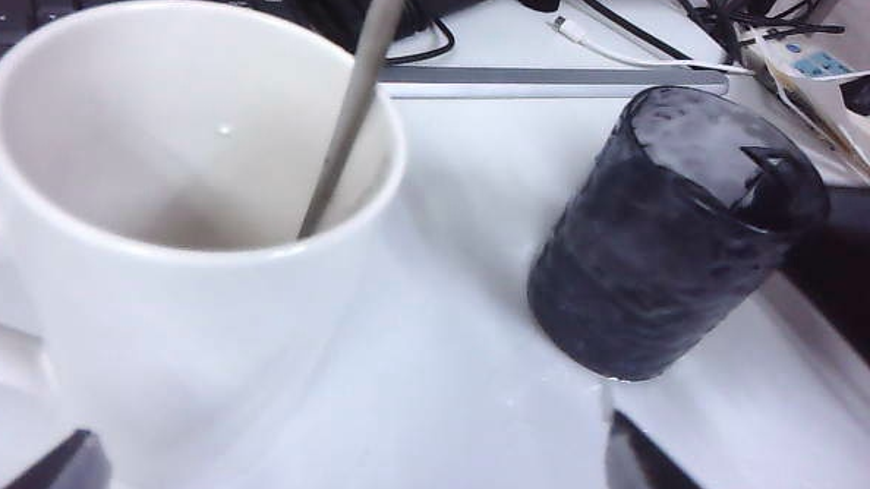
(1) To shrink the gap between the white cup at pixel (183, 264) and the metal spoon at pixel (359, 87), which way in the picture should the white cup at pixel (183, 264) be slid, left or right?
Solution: Right
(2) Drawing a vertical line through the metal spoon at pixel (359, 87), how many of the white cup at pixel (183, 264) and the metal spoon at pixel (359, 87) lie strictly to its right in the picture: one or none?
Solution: None
